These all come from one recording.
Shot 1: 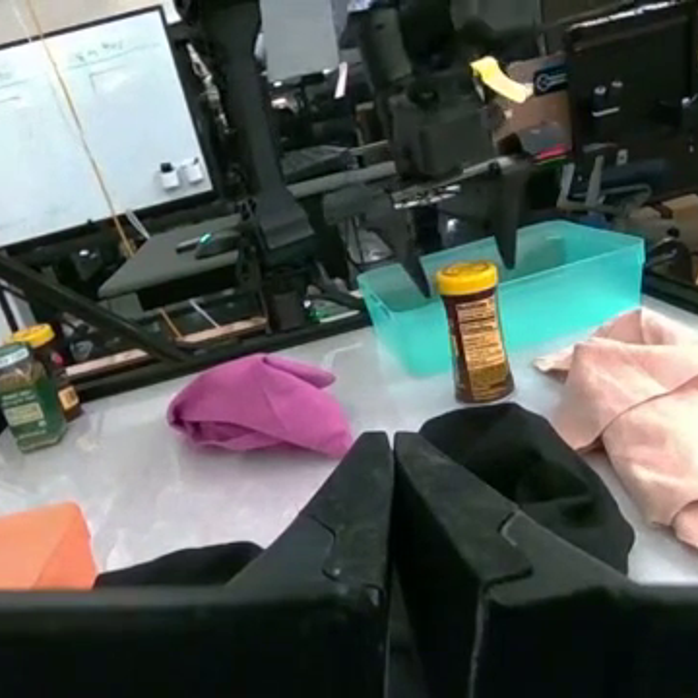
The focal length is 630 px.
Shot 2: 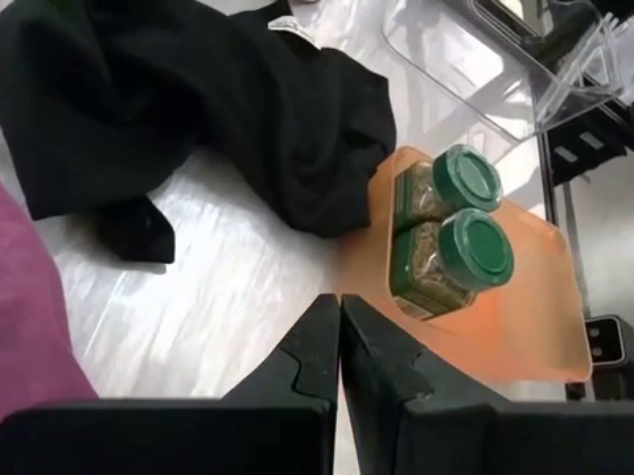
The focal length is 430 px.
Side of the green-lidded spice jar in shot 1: left.
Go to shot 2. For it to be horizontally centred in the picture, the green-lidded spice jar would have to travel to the left.
